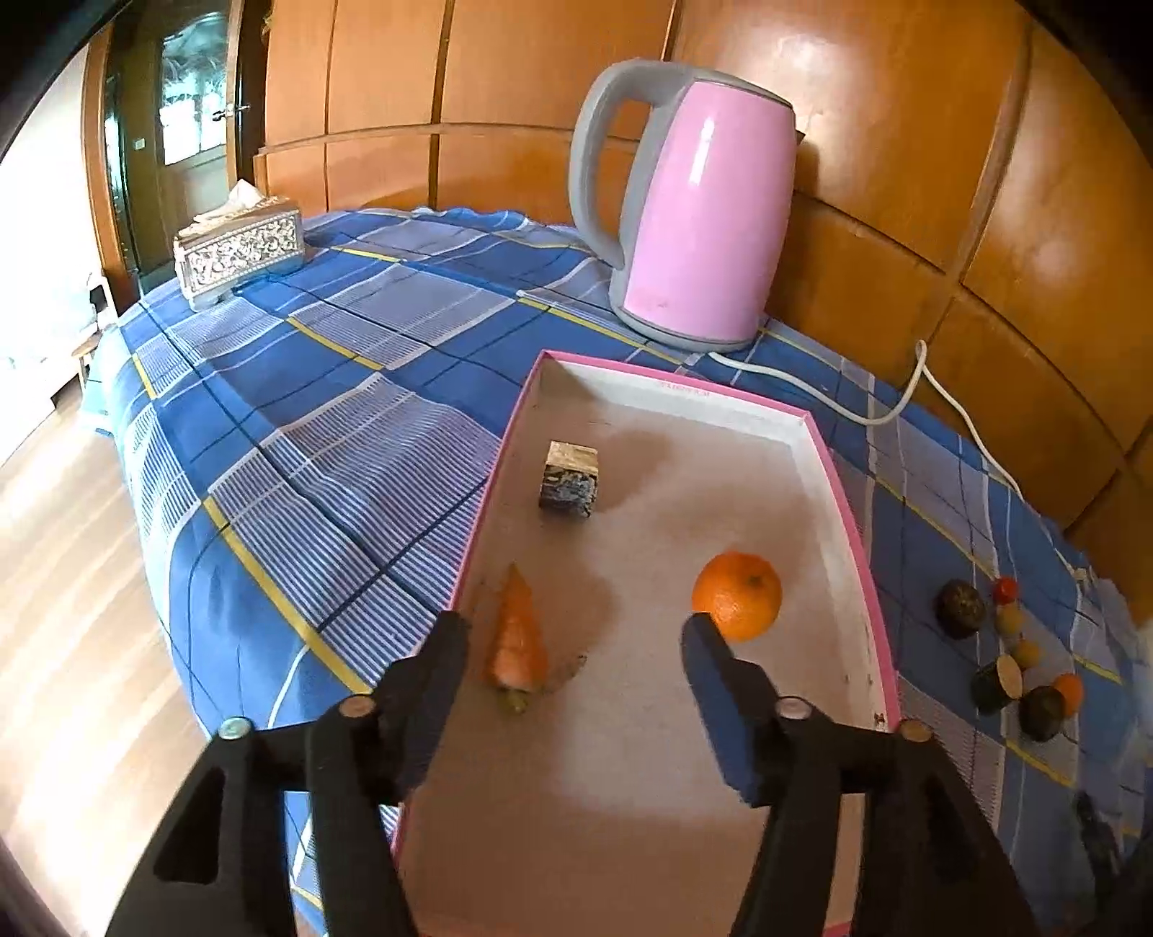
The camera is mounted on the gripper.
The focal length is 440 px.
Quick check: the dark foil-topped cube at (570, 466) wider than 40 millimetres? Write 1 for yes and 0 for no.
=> 0
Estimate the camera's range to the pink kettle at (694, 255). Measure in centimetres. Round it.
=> 29 centimetres
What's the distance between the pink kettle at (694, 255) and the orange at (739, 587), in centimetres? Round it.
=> 26 centimetres
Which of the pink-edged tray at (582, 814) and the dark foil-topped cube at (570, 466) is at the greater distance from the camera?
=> The dark foil-topped cube
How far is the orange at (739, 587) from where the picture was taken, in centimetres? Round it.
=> 16 centimetres
